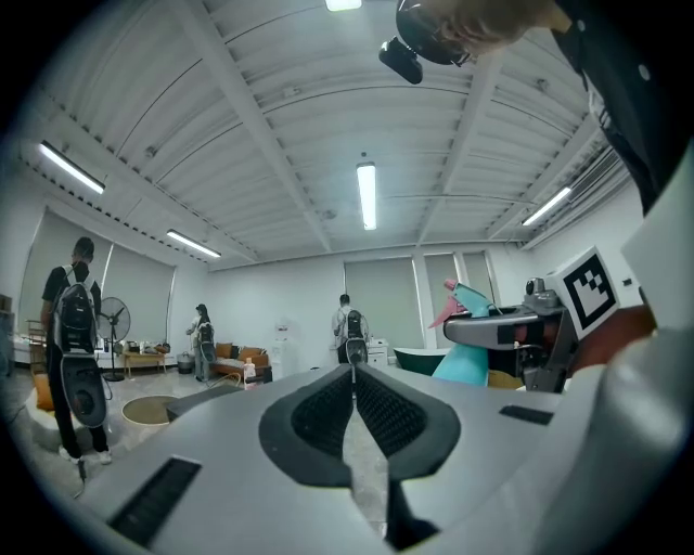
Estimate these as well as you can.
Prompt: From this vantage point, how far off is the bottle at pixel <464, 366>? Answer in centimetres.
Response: 15.8 cm

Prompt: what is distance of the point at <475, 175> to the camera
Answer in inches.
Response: 63.9 in

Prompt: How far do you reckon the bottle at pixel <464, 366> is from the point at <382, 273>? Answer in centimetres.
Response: 332.4 cm

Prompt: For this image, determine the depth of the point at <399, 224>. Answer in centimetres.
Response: 288.8 cm

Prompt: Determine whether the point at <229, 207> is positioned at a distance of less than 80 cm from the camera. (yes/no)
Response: no

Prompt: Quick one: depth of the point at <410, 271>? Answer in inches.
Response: 132.6 in

